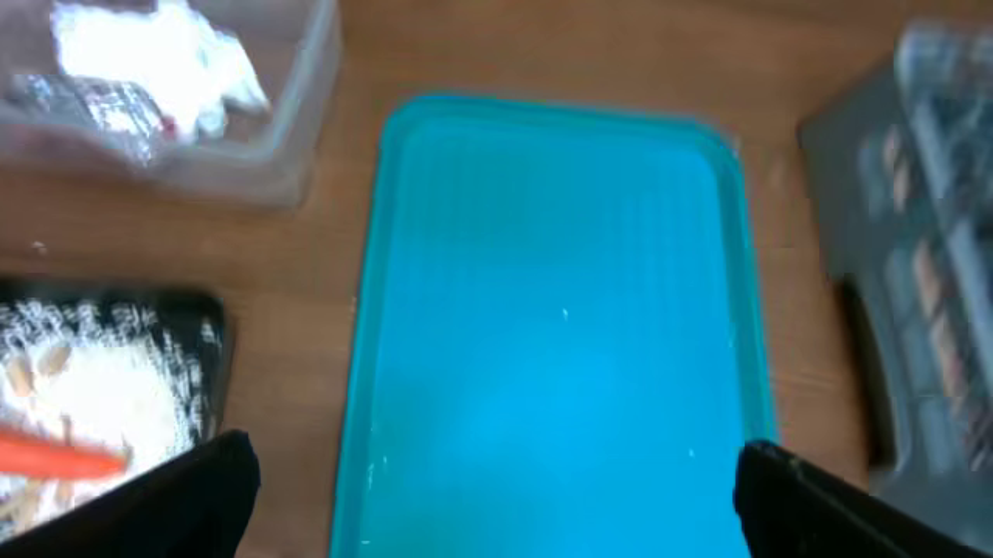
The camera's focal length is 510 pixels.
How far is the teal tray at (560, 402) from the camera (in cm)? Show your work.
Physical span ≈ 30.3 cm
Edges: (359, 323), (765, 363)
Apparent span = √((765 - 359)² + (363 - 323)²) = 408 px
Depth = focal length × physical span / apparent span = 510 × 30.3 / 408 = 37.9 cm
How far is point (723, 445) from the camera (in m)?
0.364
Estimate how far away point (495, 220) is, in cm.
39.9
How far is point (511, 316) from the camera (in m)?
0.376
